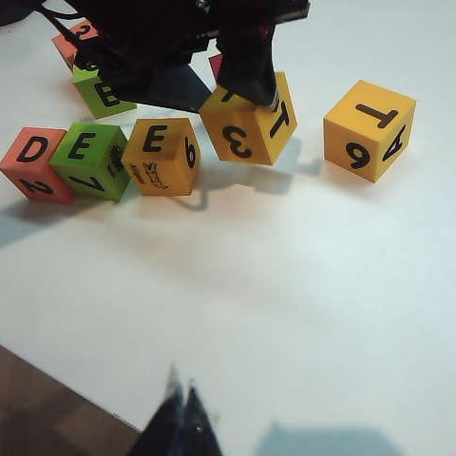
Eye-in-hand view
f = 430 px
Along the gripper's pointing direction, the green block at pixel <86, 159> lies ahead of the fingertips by 28.8 cm.
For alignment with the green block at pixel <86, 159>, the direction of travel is left.
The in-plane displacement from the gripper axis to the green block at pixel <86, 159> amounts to 11.6 cm to the left and 6.5 cm down.
